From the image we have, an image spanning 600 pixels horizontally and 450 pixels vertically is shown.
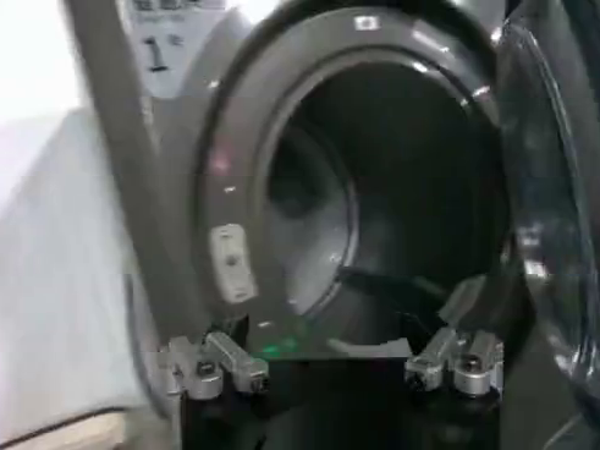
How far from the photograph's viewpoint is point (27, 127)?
0.92 m

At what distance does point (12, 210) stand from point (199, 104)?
0.73 metres

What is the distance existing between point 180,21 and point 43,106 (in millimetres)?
685

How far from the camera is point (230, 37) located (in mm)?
425

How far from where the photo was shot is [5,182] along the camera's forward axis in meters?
0.91

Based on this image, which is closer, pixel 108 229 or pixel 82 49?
pixel 82 49

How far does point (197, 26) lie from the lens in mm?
415

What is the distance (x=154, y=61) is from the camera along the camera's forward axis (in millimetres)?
399

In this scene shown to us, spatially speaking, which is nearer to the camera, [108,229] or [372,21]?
[372,21]

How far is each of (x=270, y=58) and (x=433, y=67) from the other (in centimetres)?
24.5

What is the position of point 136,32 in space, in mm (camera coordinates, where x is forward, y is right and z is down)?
(393, -158, -185)

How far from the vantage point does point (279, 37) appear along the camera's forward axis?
1.503 feet

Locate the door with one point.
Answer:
(554, 245)

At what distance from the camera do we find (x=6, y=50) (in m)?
0.93

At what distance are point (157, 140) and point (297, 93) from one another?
17.6cm

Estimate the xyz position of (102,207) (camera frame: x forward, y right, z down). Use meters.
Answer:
(0.919, -0.446, -0.040)

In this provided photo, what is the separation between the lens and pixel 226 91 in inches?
17.16
